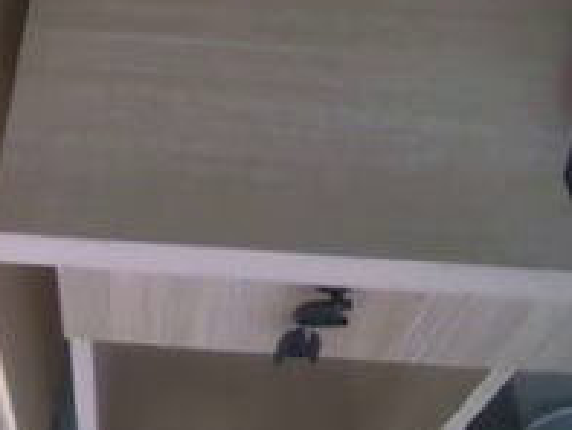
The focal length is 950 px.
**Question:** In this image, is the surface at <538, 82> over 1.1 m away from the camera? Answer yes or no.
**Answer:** no

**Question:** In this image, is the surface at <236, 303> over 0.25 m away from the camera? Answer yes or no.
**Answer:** yes

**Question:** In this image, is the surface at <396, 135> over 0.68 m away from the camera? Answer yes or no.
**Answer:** no

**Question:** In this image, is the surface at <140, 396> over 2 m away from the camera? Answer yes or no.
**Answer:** no

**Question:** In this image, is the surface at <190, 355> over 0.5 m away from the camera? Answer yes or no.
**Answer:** yes

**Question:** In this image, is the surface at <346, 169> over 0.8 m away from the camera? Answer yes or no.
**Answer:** no

